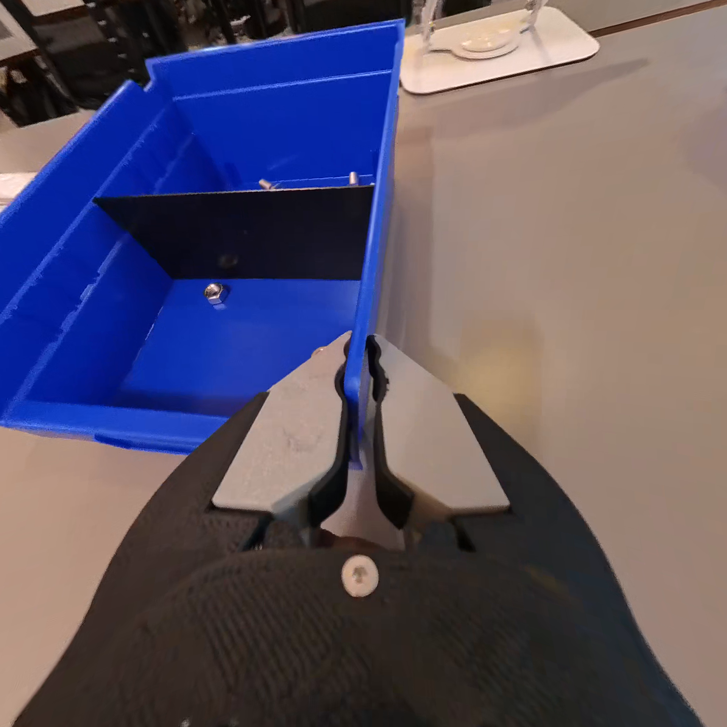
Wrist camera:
The depth of the black divider at pixel (255, 232) is 209 mm.
The 3D distance between the round disc at pixel (500, 51) and the steel nut at pixel (214, 293) comes to 447 mm.
In the comparison between the steel nut at pixel (214, 293) and the round disc at pixel (500, 51), the closer to the camera is the steel nut.
The Euclidean distance from the grey table at pixel (570, 275) to point (408, 192) measures 159 mm.
The distance from the blue bin at pixel (275, 118) to the black divider at pixel (255, 232) is 136 mm.
